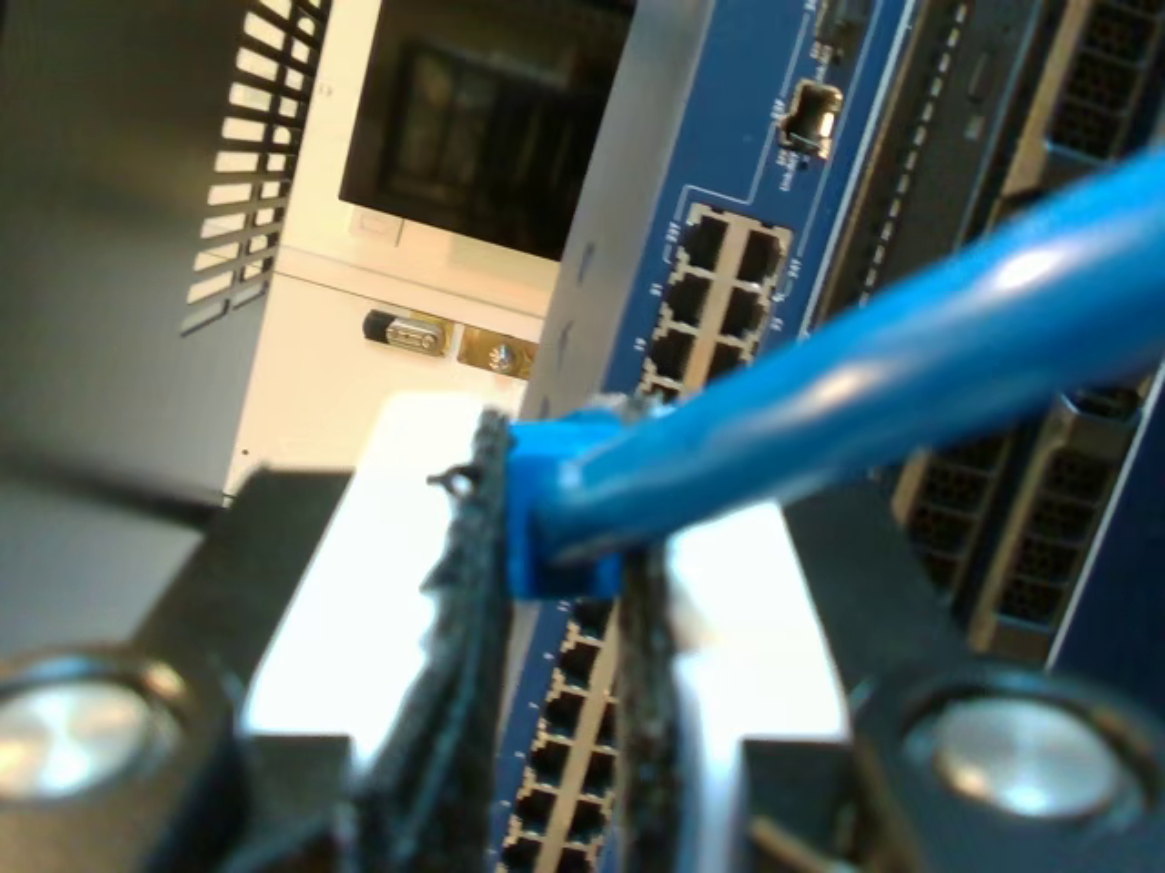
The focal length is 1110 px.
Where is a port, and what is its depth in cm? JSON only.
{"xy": [807, 128], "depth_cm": 26.2}
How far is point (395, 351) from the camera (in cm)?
291.9
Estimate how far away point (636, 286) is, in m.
0.269
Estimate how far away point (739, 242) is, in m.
0.268
